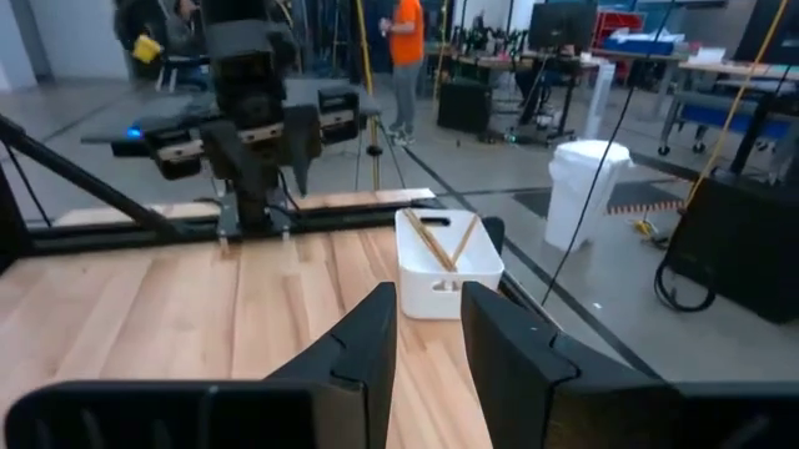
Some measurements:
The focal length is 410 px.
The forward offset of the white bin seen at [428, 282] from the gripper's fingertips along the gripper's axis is 37.0 cm.
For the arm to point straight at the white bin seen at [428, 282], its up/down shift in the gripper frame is 19.6 cm down.
